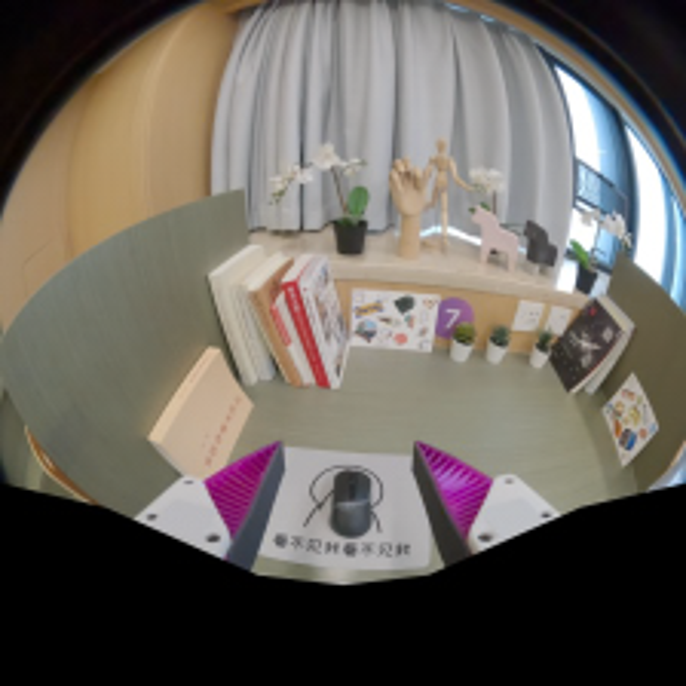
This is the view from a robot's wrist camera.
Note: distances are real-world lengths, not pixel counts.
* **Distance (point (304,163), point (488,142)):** 25 in.
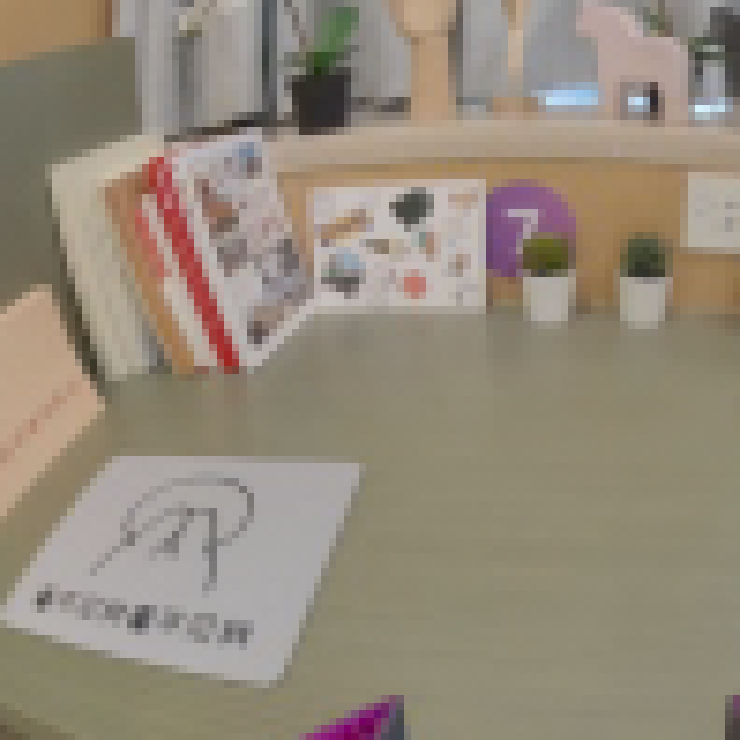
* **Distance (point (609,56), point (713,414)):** 17 in.
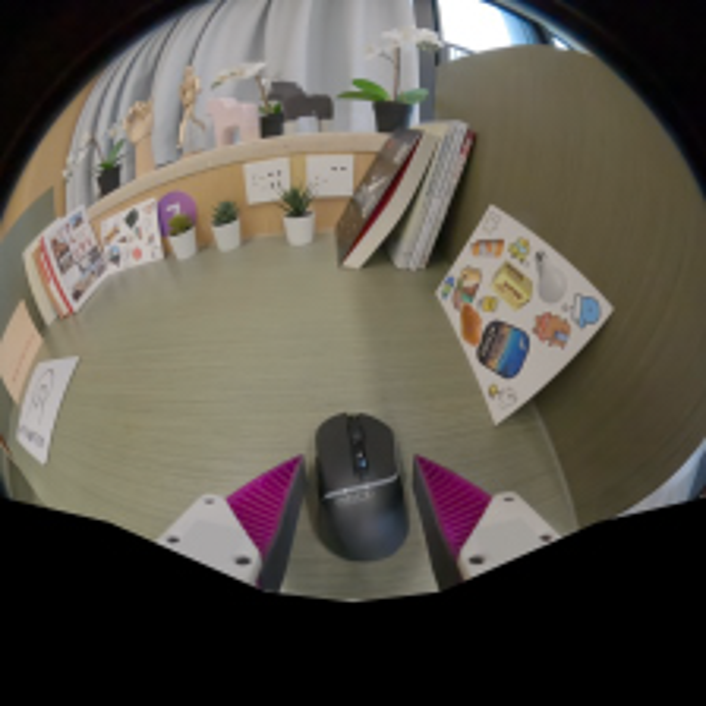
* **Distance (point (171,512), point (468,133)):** 20 in.
